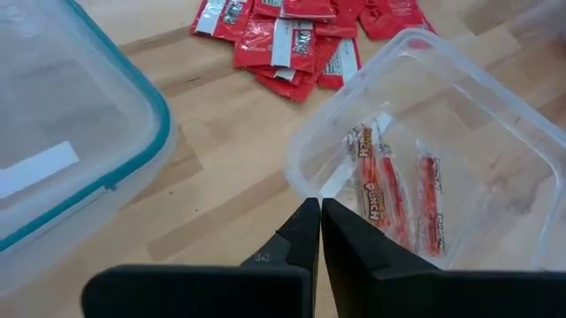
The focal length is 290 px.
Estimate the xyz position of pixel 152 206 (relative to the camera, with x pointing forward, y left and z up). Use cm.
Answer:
(20.2, 9.4, -3.1)

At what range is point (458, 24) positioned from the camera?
0.354 m

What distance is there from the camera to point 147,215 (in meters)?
0.199

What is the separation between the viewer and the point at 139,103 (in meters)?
0.143

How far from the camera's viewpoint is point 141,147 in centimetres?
13.3

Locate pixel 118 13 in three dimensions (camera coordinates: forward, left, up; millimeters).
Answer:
(260, 154, 136)

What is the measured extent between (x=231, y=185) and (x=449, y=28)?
1.078 ft

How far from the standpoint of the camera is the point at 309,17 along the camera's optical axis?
0.280 meters

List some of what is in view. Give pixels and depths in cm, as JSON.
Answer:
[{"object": "small tub", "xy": [301, 154], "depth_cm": 16.3}]

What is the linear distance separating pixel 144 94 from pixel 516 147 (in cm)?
34.5

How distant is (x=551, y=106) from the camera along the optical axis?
1.081 feet

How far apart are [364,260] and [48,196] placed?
12.7 cm

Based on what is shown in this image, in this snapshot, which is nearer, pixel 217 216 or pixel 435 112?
pixel 217 216

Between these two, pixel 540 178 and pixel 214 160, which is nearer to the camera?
pixel 214 160

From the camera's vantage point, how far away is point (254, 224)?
21.1 centimetres

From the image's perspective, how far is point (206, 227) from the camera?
0.669 feet

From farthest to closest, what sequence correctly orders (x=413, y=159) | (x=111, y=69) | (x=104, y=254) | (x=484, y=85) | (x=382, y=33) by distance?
(x=382, y=33) > (x=413, y=159) > (x=484, y=85) > (x=104, y=254) > (x=111, y=69)

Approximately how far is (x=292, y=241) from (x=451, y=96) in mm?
305
